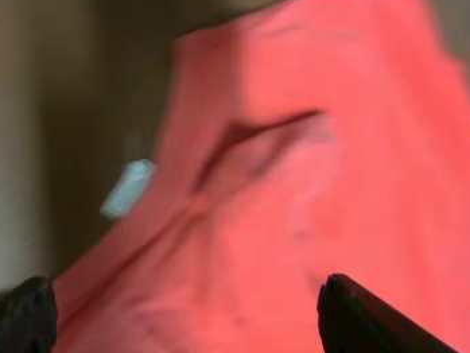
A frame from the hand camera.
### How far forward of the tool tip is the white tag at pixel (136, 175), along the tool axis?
I'd say 14.9 cm.

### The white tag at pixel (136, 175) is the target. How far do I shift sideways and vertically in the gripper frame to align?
Go 3.0 cm to the left and 5.6 cm down.

